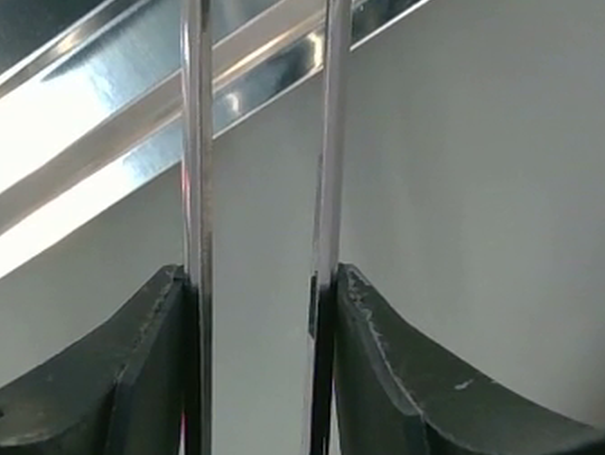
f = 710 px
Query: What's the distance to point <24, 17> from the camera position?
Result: Its depth is about 0.184 metres.
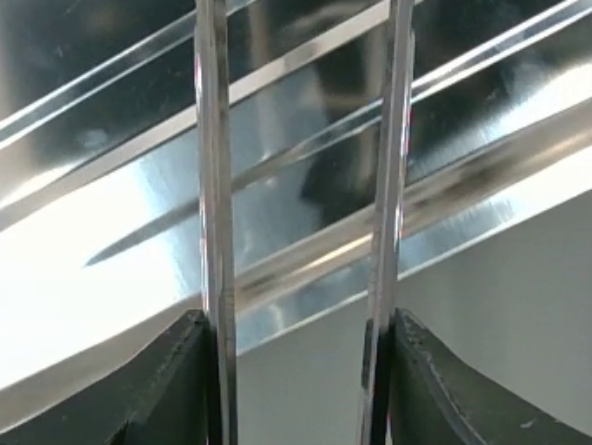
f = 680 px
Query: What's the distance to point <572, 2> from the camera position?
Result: Its depth is about 0.176 metres.
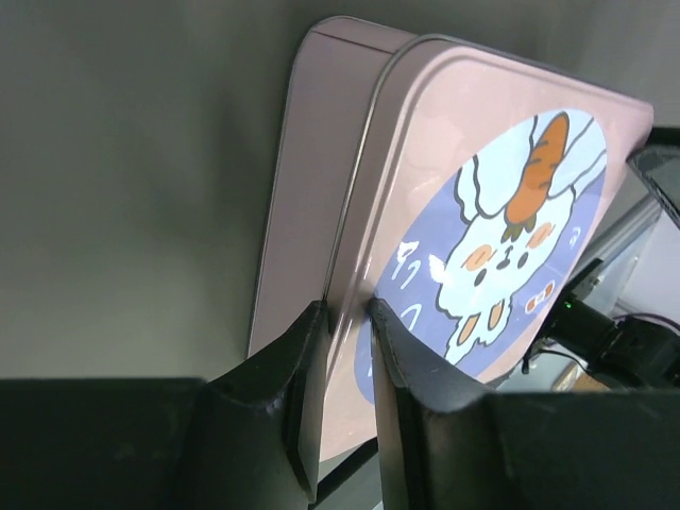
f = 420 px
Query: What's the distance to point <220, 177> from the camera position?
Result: Its depth is about 0.148 metres.
